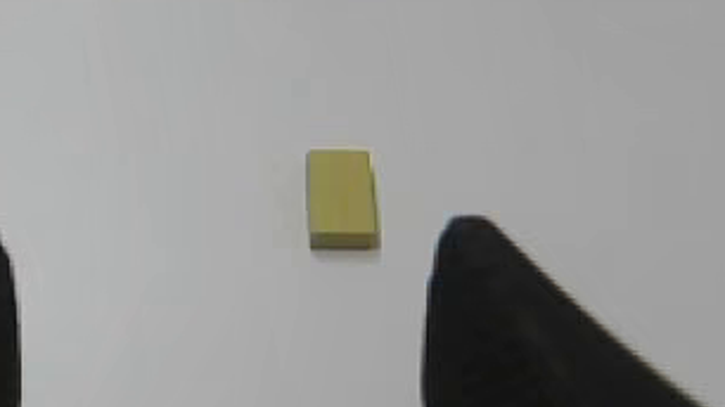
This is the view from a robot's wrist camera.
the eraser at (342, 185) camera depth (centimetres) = 38.0
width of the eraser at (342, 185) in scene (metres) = 0.022
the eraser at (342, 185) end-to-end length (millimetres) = 34
